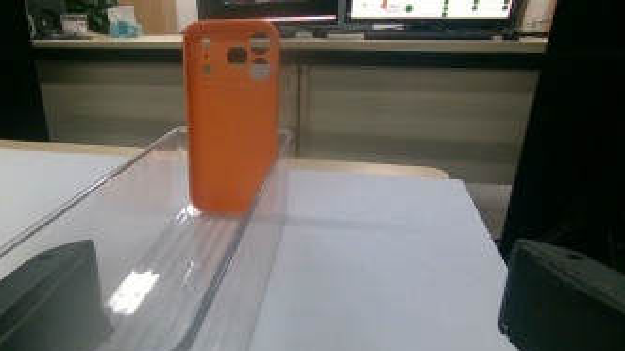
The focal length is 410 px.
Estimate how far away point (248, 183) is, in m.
0.350
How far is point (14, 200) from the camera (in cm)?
40.2
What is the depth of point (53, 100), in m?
1.707
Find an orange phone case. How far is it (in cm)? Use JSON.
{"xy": [231, 46], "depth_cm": 31.6}
